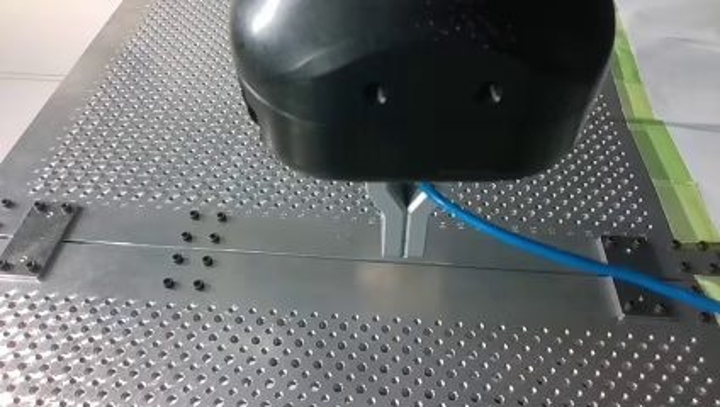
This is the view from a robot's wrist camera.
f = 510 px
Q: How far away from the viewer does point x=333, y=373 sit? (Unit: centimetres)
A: About 45.9 centimetres.
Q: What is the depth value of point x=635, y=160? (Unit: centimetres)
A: About 65.0 centimetres.
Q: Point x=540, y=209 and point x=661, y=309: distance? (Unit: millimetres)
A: About 159 millimetres.
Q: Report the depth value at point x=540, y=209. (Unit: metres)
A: About 0.592 metres.
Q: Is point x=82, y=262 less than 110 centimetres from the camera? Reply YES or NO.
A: YES.
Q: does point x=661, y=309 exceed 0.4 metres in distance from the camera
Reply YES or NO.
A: YES.
